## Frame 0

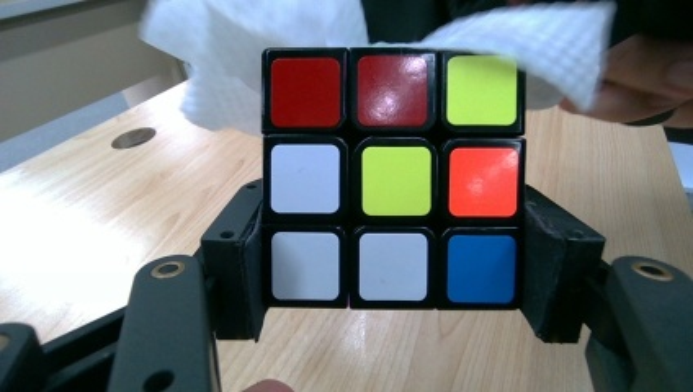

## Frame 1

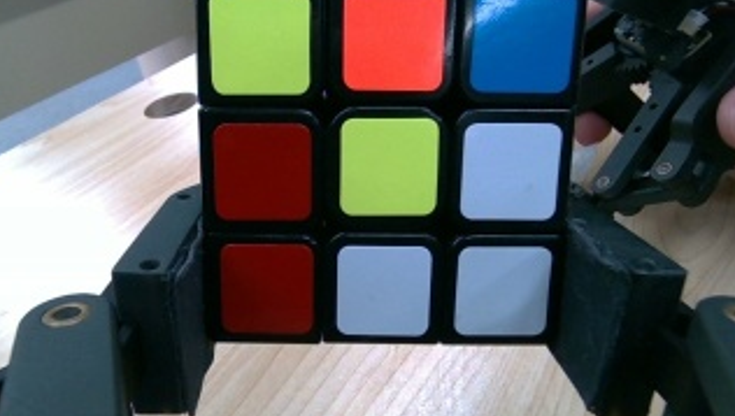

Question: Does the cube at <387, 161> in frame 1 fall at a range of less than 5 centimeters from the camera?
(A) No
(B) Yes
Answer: (A)

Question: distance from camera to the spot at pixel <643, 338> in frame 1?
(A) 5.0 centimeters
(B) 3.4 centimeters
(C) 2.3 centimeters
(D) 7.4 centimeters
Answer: (D)

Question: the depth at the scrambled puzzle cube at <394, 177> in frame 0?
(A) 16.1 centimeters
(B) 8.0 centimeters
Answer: (B)

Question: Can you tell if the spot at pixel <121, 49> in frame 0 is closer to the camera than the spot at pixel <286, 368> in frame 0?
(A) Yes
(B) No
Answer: (B)

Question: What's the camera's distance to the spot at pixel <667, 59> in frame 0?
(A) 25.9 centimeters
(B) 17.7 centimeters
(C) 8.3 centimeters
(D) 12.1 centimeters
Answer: (D)

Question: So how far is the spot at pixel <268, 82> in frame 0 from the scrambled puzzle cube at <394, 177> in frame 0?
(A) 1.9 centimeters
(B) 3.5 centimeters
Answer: (B)

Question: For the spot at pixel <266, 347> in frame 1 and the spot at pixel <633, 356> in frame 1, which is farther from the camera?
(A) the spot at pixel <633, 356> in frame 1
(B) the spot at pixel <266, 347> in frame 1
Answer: (B)

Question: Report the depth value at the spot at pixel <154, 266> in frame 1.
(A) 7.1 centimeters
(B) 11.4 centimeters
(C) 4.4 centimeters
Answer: (A)

